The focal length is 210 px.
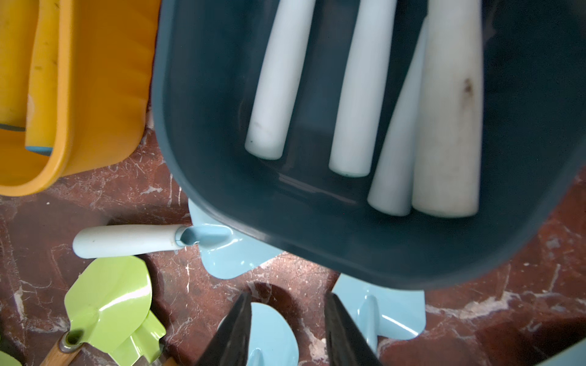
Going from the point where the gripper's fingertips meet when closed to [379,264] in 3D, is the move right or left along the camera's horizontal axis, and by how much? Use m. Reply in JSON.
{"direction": "right", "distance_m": 0.043}

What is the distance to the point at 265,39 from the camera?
137 mm

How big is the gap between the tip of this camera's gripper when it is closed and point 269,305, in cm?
10.2

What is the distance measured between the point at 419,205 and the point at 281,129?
8.5 centimetres

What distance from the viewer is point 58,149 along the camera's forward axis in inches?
4.15

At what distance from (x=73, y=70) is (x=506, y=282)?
29.2 cm

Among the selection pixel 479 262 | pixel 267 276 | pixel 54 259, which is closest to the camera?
pixel 479 262

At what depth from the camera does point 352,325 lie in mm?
73

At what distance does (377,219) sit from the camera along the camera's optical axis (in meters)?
0.14

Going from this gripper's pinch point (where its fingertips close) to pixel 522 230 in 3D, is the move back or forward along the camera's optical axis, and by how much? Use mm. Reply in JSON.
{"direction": "back", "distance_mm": 18}

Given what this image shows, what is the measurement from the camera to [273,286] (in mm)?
178

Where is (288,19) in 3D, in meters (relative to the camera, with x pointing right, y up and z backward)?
(0.001, 0.083, -0.111)

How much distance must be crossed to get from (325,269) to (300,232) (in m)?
0.08

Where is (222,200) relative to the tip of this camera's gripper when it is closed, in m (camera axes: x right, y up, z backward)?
(-0.033, 0.043, -0.007)

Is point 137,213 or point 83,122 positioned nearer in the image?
point 83,122

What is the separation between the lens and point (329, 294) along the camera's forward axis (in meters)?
0.09

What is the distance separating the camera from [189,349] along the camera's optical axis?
208 millimetres

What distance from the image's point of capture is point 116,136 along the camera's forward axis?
139mm

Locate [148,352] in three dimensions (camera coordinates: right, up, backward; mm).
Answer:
(-136, -155, -201)

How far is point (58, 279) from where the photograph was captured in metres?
0.22

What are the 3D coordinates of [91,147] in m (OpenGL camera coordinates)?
(-0.119, 0.020, -0.124)

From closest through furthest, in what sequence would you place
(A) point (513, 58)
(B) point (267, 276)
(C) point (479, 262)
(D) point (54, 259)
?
(C) point (479, 262), (A) point (513, 58), (B) point (267, 276), (D) point (54, 259)

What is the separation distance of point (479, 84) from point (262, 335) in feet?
0.69

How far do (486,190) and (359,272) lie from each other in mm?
68

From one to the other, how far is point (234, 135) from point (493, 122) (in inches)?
5.81

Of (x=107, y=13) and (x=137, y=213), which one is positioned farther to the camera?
(x=137, y=213)

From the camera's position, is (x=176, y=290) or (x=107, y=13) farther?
(x=176, y=290)
